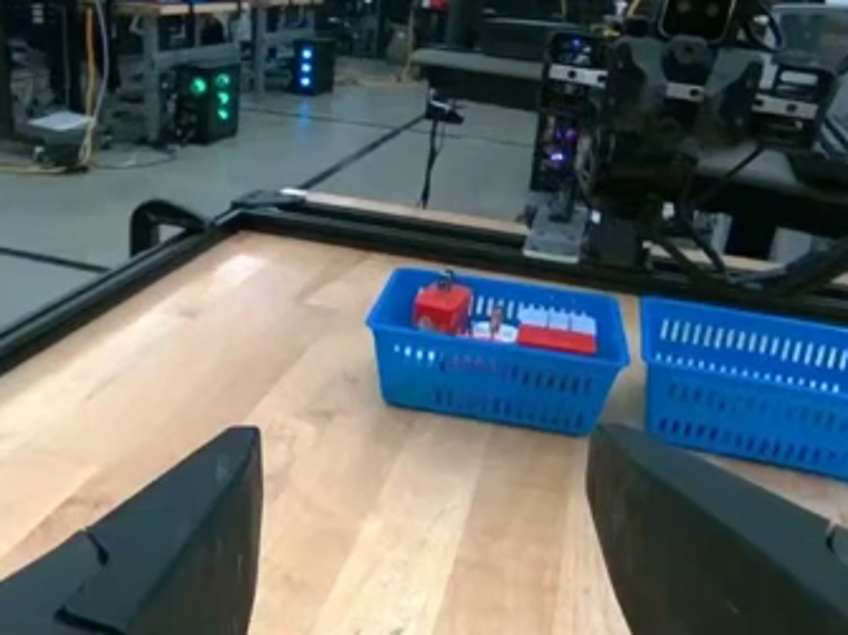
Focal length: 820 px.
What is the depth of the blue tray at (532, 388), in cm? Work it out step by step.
Physical size ≈ 14.1 cm
Edges: (373, 332), (621, 370)
Size in the image = √((621 - 373)² + (370 - 332)²) = 251 px
Depth = focal length · physical size / size in the image = 820 · 14.1 / 251 = 46.1 cm
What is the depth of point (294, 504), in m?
0.41
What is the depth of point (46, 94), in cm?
468.6
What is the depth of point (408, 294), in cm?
56.6
